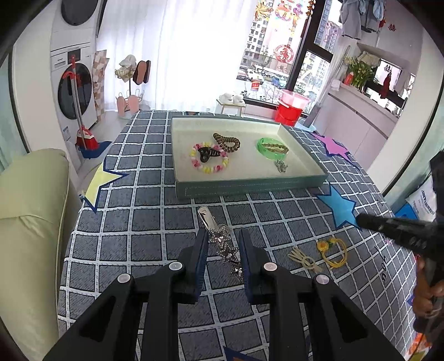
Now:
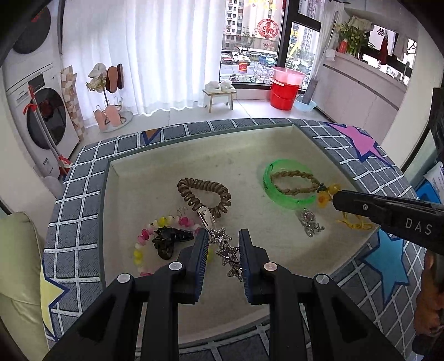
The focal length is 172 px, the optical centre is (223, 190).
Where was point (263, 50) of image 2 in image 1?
[278, 71]
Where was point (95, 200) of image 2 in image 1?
[155, 136]
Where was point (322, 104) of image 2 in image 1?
[322, 130]
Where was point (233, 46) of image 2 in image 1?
[249, 63]
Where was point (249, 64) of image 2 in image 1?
[262, 83]
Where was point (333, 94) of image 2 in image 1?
[332, 121]
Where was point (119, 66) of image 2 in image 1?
[148, 62]
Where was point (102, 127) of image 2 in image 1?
[121, 113]
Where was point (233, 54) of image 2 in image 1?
[248, 71]
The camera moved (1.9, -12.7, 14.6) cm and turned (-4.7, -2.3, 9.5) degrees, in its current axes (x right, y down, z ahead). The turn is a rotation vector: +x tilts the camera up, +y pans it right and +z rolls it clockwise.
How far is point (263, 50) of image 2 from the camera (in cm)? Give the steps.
Same point in image 1: (278, 71)
Lens distortion: too large to triangulate
Depth ≈ 135.4 cm
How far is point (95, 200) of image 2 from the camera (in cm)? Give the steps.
Same point in image 1: (155, 136)
Lens distortion: too large to triangulate
Depth ≈ 17.9 cm
